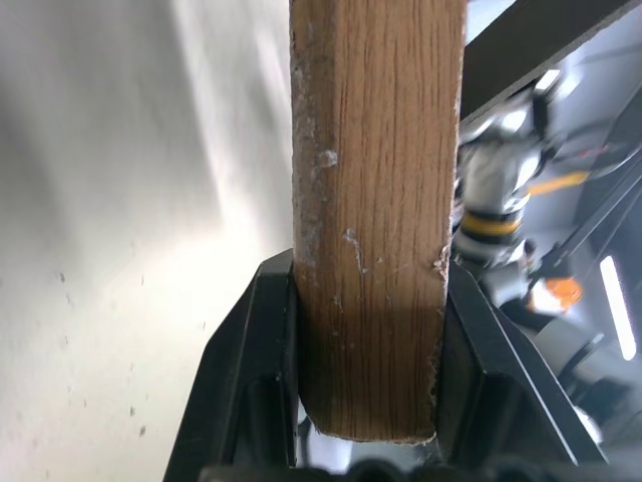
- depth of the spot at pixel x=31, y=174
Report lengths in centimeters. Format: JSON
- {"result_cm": 13.0}
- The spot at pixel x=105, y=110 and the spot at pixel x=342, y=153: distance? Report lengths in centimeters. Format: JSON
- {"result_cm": 13.9}
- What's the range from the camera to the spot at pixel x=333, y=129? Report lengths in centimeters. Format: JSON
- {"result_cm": 6.2}
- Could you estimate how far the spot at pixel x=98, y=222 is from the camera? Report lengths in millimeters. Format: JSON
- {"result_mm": 153}
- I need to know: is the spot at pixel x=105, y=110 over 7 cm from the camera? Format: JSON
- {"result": true}
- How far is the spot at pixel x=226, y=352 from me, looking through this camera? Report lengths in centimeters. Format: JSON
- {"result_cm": 6.2}
